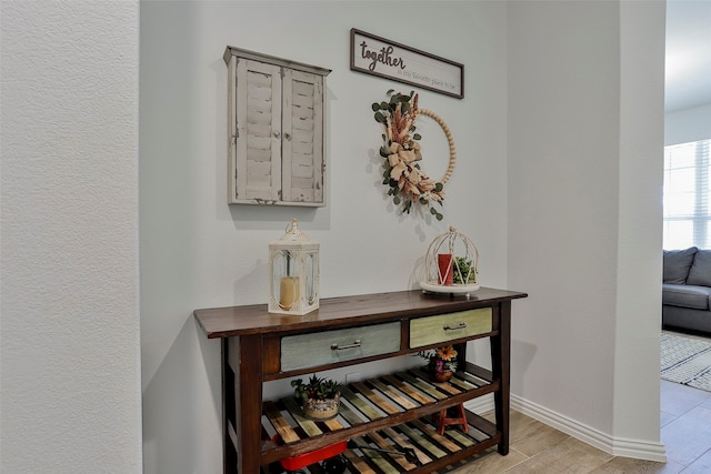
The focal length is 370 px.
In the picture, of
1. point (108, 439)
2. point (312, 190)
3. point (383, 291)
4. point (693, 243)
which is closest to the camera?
point (108, 439)

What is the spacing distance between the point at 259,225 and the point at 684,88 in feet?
18.7

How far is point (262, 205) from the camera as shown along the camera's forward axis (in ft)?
5.17

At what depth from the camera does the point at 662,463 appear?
5.89ft

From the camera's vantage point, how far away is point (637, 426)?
1864mm

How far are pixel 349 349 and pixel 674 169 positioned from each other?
20.4 ft

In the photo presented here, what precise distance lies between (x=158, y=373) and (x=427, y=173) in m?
1.57

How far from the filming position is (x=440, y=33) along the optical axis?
2.12 meters

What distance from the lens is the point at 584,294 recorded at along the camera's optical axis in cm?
200

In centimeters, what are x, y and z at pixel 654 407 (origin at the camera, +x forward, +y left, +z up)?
(186, -149, -85)

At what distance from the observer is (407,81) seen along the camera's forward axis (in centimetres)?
198

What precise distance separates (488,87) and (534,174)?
620 mm

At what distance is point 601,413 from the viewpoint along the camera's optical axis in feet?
6.30

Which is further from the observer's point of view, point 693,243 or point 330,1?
point 693,243

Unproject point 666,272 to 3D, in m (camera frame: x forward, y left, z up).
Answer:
(4.78, -3.97, -0.45)

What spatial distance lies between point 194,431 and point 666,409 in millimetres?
2767

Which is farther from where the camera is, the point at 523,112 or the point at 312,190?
the point at 523,112

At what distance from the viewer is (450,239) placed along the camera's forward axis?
2.12 metres

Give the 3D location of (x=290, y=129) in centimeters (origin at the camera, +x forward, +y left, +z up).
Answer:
(155, 27, 45)

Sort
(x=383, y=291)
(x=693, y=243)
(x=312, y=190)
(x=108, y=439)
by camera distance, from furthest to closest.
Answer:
(x=693, y=243) > (x=383, y=291) > (x=312, y=190) > (x=108, y=439)

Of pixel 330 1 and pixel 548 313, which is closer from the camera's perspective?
pixel 330 1

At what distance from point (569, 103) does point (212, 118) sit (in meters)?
1.87

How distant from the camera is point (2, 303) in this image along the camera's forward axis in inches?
28.2
